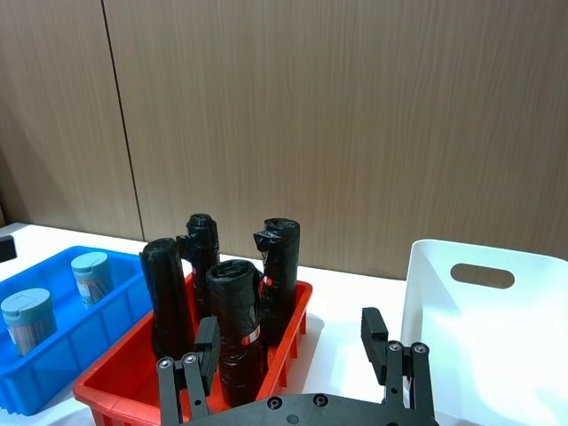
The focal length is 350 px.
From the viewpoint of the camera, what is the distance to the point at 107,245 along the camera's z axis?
75.0 centimetres

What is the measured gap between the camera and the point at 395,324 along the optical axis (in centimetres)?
50.5

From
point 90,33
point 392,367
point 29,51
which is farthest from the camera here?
point 29,51

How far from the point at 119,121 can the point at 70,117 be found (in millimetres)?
120

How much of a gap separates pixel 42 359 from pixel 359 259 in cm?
47.7

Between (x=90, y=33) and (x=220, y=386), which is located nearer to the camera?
(x=220, y=386)

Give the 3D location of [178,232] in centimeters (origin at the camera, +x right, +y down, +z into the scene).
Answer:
(-21.6, 4.0, 72.7)

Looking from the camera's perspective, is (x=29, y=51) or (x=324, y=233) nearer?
(x=324, y=233)

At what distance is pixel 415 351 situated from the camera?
13.6 centimetres

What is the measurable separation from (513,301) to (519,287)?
2.3 centimetres

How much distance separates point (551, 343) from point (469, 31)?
0.421 meters

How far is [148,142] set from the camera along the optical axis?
67.3cm

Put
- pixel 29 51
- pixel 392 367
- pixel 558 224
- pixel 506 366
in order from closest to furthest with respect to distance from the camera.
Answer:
pixel 392 367 → pixel 506 366 → pixel 558 224 → pixel 29 51

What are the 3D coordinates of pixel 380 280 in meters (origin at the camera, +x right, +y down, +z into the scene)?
(0.172, 0.119, 0.614)

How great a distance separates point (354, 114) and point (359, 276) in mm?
281

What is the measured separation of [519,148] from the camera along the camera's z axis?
49.1 cm

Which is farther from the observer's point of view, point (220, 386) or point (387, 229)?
point (387, 229)

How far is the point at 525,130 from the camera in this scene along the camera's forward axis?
1.578 ft

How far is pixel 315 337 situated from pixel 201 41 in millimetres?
499

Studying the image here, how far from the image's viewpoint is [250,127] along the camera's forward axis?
23.64 inches

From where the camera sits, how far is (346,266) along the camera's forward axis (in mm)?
640

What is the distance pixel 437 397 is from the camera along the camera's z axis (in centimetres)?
39.1

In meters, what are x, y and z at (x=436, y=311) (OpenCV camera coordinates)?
(0.230, 0.146, 0.519)
